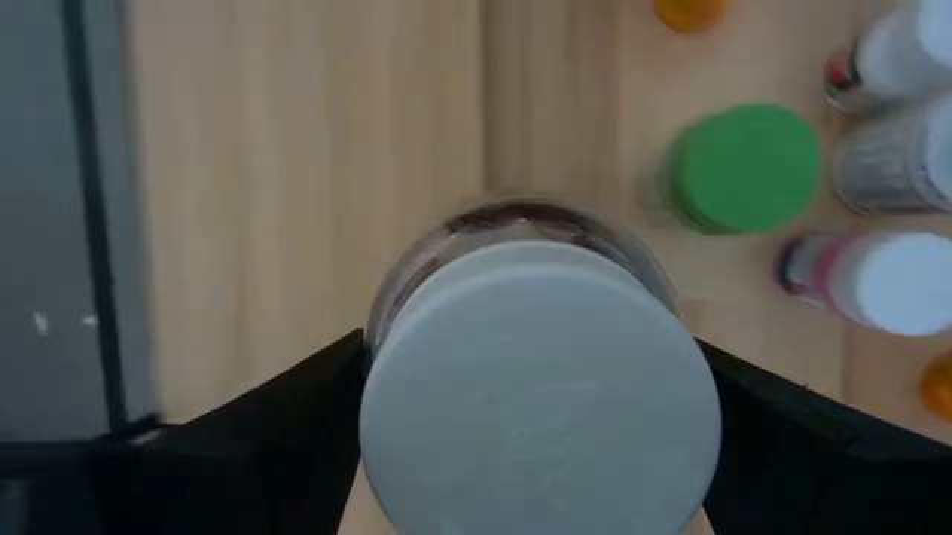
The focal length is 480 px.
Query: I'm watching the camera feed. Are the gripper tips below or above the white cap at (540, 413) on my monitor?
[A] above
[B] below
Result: A
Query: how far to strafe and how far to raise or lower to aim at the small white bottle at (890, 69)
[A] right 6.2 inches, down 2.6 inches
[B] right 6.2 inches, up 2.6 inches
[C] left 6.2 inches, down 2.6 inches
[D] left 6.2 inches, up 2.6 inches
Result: B
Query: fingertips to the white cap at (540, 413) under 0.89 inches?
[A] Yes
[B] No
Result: B
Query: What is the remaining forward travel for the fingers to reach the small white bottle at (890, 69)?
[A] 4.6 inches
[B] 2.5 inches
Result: A
